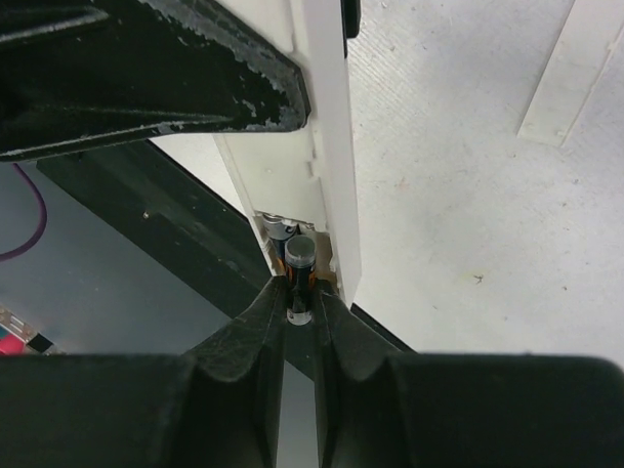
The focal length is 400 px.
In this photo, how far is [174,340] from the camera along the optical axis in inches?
21.14

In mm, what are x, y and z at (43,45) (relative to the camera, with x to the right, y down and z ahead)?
(-50, -35, 73)

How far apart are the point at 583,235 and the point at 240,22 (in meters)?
0.298

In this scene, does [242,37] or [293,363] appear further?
[293,363]

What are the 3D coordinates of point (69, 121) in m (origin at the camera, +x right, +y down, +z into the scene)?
(-0.053, -0.025, 0.087)

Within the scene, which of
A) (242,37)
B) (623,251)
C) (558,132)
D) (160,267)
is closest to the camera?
(242,37)

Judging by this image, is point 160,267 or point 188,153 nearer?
point 188,153

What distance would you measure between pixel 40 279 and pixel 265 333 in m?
0.619

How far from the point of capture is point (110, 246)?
0.475 meters

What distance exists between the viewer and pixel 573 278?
0.300 m

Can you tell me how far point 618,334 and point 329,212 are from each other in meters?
0.322

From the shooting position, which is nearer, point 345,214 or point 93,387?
point 93,387

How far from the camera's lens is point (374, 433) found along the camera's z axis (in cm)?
4.7

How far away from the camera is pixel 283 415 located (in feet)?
1.770

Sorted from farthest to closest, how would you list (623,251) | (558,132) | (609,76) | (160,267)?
(160,267) > (623,251) > (558,132) > (609,76)

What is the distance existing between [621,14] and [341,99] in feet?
0.717

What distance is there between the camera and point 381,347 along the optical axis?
3.24 inches

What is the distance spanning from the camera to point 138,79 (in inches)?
2.90

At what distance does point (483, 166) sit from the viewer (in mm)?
279

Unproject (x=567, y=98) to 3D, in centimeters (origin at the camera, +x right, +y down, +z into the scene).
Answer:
(15.2, -8.1, 24.0)

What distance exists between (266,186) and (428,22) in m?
0.199

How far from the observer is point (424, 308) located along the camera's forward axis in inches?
14.35

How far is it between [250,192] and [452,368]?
85 mm
